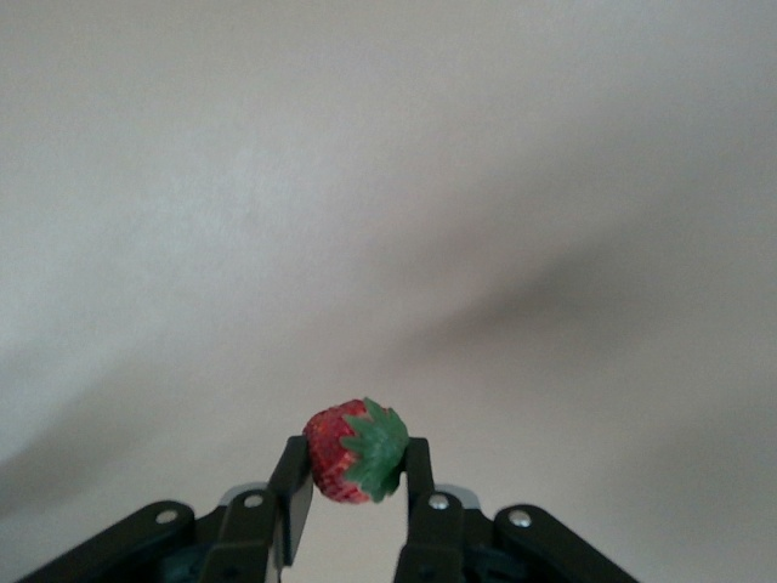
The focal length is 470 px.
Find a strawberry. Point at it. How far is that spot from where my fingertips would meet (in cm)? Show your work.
Where the fingertips would meet: at (360, 464), depth ≈ 16.4 cm
Strawberry: at (357, 437), depth ≈ 14.5 cm
Forward = object depth − fingertip depth = 14.5 − 16.4 = -1.9 cm
Right of the fingertips ≈ 0.0 cm
Down from the fingertips ≈ -1.5 cm
Straight-line distance = √(forward² + right² + down²) = √((-1.9)² + 0.0² + (-1.5)²) = 2.4 cm
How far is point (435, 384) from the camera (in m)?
0.329
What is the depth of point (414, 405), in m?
0.332
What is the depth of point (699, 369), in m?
0.327
